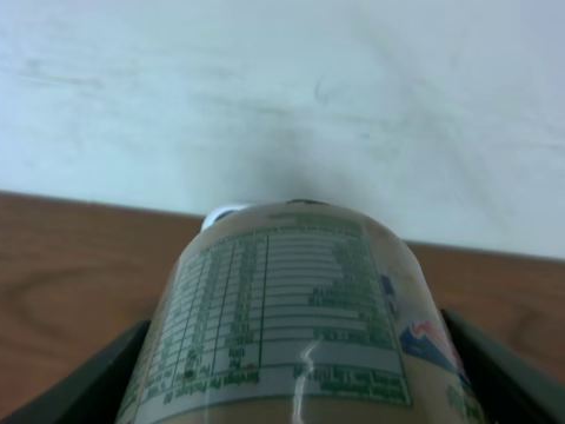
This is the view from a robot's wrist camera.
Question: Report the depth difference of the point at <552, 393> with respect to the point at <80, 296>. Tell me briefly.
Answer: Close to -26.6 cm.

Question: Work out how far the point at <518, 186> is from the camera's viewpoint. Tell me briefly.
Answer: The camera is 30.8 cm from the point at <518, 186>.

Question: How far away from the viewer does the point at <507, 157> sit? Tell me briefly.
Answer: The point at <507, 157> sits about 28.4 cm away.

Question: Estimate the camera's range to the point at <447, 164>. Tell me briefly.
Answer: The point at <447, 164> sits about 29.6 cm away.

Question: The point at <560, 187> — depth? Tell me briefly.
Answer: Looks like 30.7 cm.

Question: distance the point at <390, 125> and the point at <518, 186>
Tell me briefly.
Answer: Roughly 12.9 cm in a straight line.

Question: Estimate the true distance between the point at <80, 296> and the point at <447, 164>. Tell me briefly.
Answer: Approximately 32.1 cm.

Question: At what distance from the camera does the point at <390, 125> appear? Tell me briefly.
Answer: It's roughly 27.1 cm from the lens.

